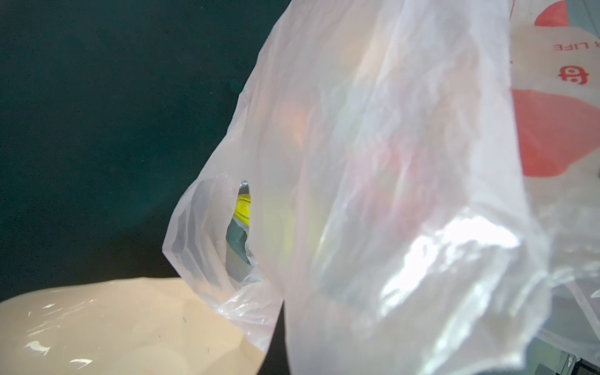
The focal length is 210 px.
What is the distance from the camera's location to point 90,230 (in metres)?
0.18

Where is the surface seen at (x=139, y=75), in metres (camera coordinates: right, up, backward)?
(-0.140, 0.089, -0.185)

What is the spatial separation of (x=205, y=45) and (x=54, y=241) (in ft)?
0.67

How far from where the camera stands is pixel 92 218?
17.7 centimetres

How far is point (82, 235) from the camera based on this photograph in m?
0.17

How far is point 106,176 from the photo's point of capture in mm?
179

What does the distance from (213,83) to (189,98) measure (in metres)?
0.03

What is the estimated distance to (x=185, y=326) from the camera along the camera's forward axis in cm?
20.0

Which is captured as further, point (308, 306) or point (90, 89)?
point (90, 89)

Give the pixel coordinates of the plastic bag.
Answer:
[390, 195]

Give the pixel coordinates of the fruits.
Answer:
(243, 208)

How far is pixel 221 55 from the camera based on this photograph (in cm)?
20.8

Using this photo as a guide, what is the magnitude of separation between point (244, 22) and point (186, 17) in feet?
0.18

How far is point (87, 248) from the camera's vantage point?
176 millimetres

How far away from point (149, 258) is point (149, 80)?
151 millimetres

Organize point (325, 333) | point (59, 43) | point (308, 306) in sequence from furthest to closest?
point (59, 43), point (325, 333), point (308, 306)

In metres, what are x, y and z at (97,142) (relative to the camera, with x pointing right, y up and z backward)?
(-0.169, 0.032, -0.176)

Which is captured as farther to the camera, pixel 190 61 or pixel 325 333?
pixel 190 61

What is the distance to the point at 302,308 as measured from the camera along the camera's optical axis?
0.10 metres
